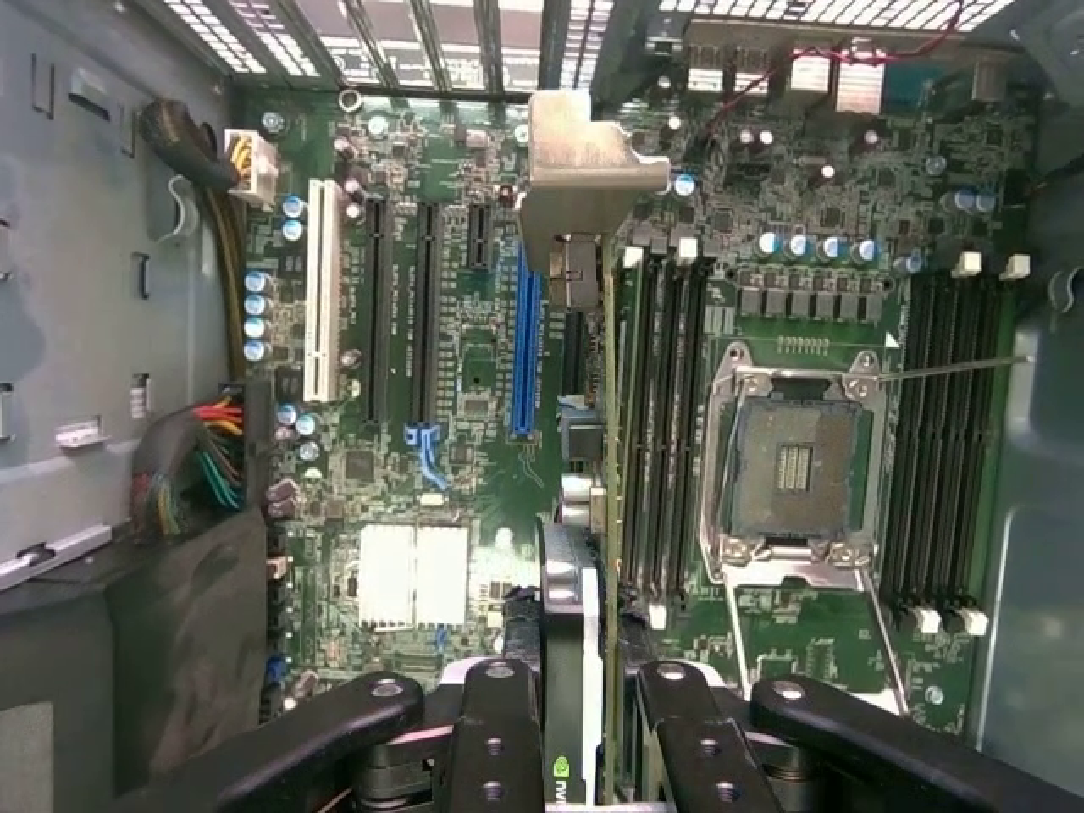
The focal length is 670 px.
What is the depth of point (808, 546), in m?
0.283
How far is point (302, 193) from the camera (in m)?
0.267
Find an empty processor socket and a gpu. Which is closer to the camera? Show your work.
Empty processor socket: pixel (798, 449), depth ≈ 28.1 cm
Gpu: pixel (573, 661), depth ≈ 12.9 cm
Comparison: 12.9 < 28.1
Closer: gpu
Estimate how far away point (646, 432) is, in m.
0.278
